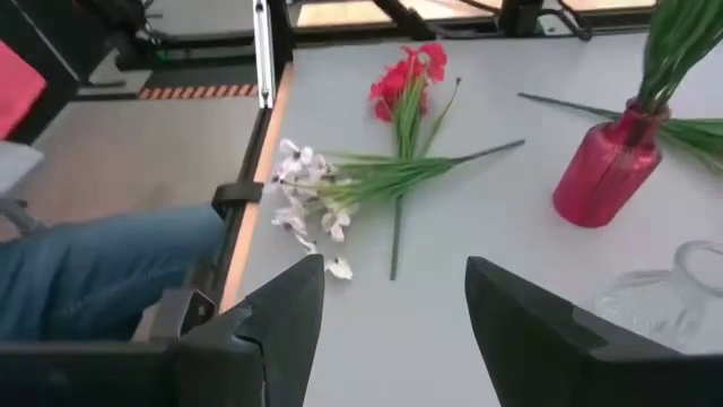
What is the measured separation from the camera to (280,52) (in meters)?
0.542

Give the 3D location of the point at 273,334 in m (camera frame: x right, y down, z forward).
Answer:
(-0.015, 0.022, 0.061)

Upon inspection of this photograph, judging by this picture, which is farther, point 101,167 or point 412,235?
point 101,167

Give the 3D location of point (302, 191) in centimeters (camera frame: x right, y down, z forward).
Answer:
(-6.0, -1.3, 35.7)

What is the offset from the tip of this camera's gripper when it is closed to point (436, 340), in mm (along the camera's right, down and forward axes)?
(52, 97, 201)

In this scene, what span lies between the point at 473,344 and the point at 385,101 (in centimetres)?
30.7

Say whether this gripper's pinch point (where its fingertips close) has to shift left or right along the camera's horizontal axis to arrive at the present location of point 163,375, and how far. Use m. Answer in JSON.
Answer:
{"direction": "left", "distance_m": 0.030}

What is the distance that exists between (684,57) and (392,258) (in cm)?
26.1

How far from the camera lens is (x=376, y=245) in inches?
14.42

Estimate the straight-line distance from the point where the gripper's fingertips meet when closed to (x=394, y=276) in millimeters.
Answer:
243

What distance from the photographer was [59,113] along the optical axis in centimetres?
193.9

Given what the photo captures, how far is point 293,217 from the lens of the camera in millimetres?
354

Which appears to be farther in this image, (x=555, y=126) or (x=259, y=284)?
(x=555, y=126)

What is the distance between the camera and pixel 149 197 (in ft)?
5.025

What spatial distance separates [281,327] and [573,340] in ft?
0.163

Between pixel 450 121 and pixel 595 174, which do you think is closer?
pixel 595 174

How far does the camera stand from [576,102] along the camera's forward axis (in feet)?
1.500

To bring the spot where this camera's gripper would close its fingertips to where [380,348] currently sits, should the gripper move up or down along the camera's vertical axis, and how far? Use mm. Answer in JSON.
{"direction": "down", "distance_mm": 104}

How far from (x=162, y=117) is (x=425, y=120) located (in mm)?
1788

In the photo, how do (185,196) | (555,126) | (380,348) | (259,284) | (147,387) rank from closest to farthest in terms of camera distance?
1. (147,387)
2. (380,348)
3. (259,284)
4. (555,126)
5. (185,196)

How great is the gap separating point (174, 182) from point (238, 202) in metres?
1.337

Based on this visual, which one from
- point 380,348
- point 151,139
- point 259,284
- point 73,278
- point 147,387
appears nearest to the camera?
point 147,387

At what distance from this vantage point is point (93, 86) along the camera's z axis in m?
2.047

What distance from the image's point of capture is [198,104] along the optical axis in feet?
6.105

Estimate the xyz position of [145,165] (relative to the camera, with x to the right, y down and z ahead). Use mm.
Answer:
(-988, -179, 1640)

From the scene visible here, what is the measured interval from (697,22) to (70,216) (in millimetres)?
1927

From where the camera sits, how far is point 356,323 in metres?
0.323
